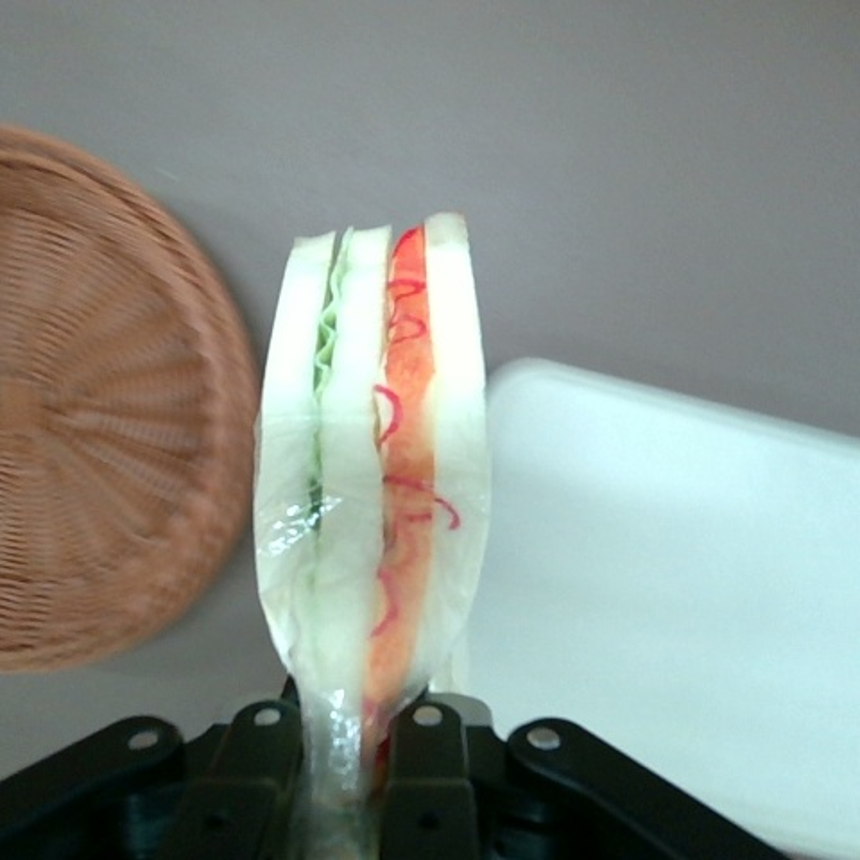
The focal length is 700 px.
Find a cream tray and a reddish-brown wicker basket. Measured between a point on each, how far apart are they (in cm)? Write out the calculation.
Cream tray: pixel (739, 576), depth: about 42.9 cm
Reddish-brown wicker basket: pixel (4, 414), depth: about 40.5 cm
Offset across the image: about 45.2 cm
Depth offset = 42.9 - 40.5 = 2.4 cm
Distance = sqrt(offset across the image^2 + depth offset^2) = sqrt(45.2^2 + 2.4^2) = 45.3 cm
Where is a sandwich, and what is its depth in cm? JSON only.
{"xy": [375, 518], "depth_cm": 12.8}
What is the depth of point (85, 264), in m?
0.389
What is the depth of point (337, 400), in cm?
13.8
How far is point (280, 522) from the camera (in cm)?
13.0
